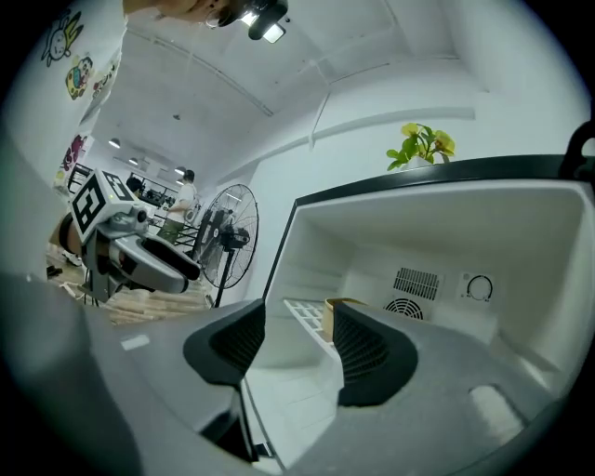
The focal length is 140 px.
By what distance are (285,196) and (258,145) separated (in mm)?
1276

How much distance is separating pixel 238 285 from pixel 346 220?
4.432 ft

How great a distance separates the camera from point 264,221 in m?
1.319

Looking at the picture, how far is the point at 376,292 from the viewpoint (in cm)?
27.9

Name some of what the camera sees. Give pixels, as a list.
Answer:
- partly hidden container (329,316)

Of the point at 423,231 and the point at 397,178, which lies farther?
the point at 423,231

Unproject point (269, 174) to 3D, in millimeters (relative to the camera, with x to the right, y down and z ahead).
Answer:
(-333, -684, 1536)

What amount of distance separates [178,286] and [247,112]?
2.668 metres

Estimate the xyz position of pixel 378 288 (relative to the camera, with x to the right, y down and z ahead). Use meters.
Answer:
(0.182, 0.125, 0.277)

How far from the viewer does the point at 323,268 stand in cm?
32.5

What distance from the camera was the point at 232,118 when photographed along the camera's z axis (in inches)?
73.83

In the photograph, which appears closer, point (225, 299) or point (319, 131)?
point (319, 131)

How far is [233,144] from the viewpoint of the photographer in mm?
2510

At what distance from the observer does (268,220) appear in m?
1.280

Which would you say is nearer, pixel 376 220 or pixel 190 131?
pixel 376 220

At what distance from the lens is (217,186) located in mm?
3279

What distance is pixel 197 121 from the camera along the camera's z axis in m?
1.844

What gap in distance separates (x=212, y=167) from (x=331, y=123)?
3583 mm
